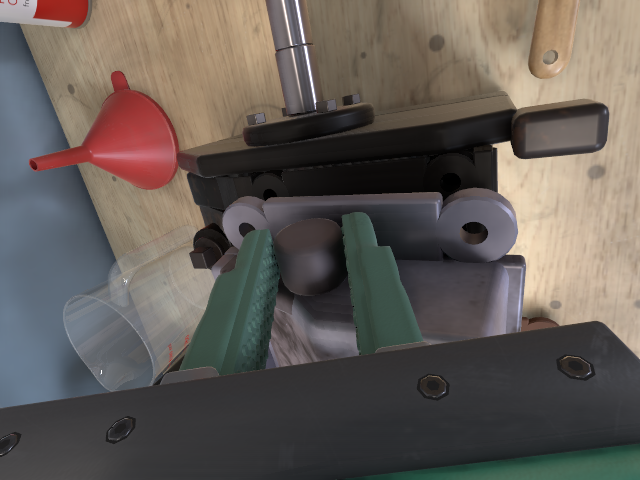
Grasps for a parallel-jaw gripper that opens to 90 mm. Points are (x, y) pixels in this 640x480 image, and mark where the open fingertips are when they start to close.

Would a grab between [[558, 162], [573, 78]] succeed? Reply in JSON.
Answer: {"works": true}

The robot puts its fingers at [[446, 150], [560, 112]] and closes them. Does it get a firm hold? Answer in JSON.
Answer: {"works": false, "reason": "finger_hits_object"}

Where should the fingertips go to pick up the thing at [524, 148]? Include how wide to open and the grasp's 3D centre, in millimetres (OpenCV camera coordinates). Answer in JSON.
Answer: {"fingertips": [[547, 168], [550, 74]], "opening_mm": 43, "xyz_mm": [108, -55, 177]}

